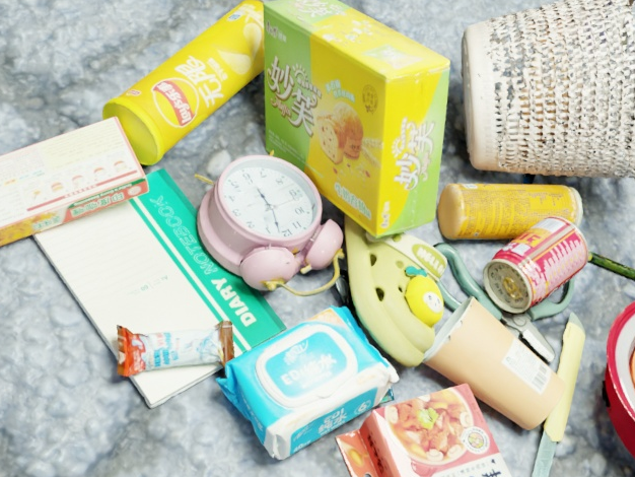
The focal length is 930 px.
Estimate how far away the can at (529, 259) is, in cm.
93.0
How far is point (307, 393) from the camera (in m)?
0.783
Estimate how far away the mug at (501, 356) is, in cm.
88.2
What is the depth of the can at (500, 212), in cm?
98.2
